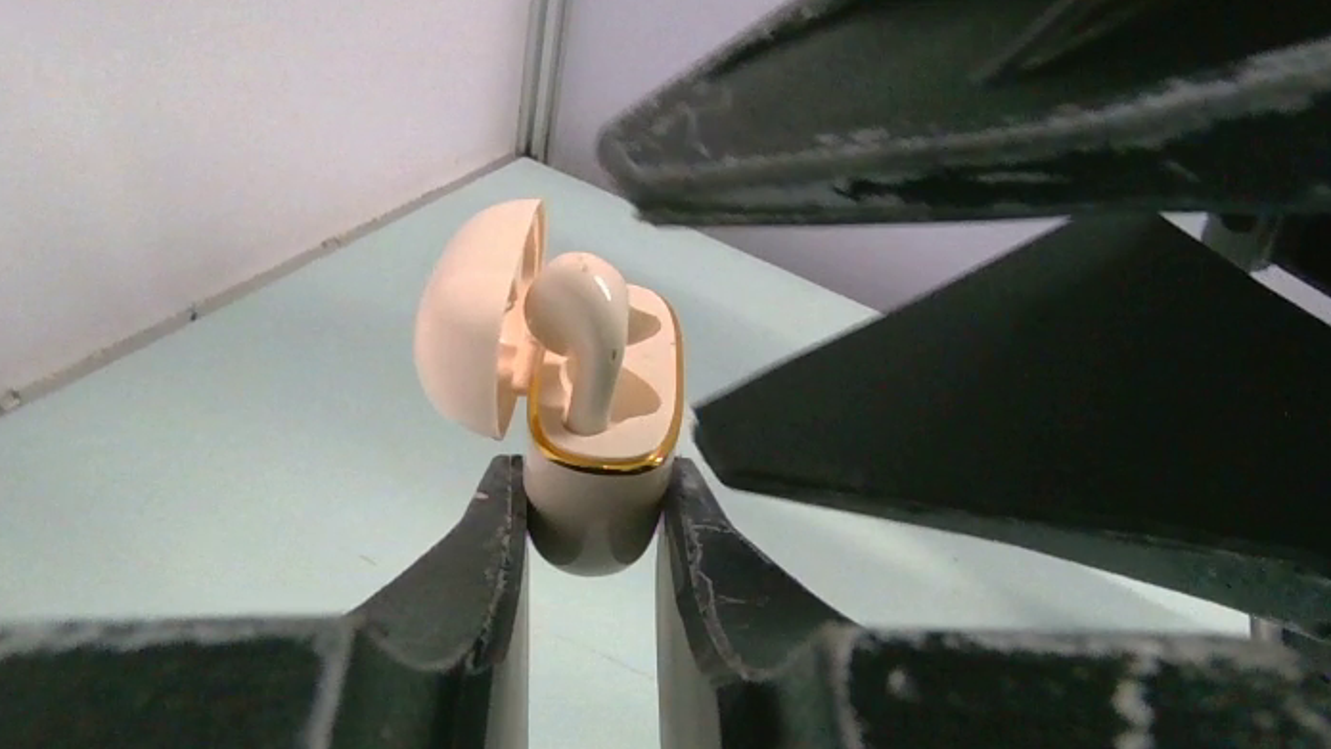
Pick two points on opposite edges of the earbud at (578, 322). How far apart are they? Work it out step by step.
Real size: about 2.5 cm
Endpoints: (578, 253), (578, 431)
Size in pixels = 431 - 253 = 178 px
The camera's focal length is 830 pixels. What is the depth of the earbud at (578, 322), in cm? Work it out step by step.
Depth = focal length * real size / size in pixels = 830 * 2.5 / 178 = 11.7 cm
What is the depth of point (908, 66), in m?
0.07
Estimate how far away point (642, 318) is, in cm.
12.7
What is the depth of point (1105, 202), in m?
0.07
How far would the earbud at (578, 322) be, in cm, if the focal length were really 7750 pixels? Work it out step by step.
Depth = focal length * real size / size in pixels = 7750 * 2.5 / 178 = 108.8 cm
